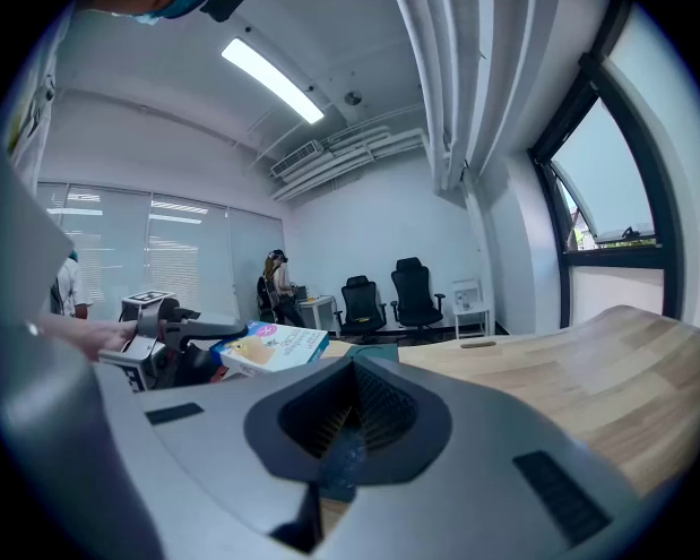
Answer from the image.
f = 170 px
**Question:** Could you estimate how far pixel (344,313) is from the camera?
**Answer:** About 2888 mm.

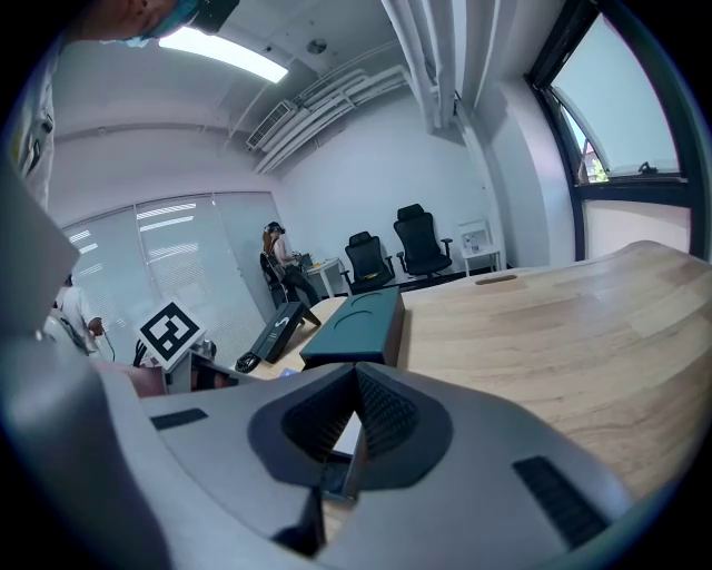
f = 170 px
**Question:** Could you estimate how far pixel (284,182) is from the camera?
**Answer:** About 2796 mm.

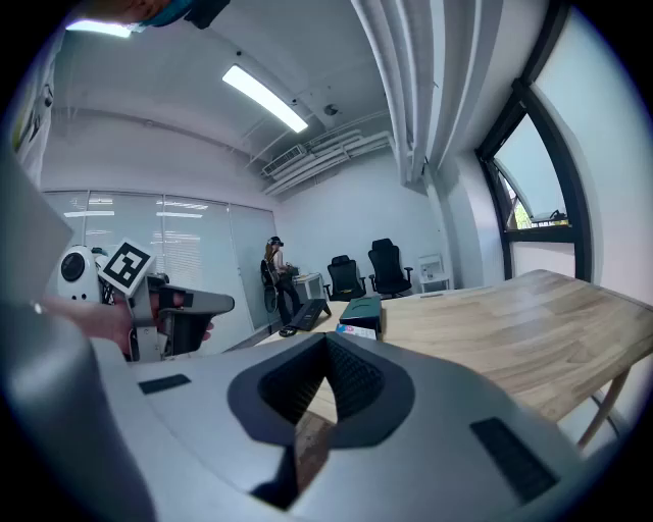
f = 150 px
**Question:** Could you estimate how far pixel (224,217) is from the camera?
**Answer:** About 2432 mm.

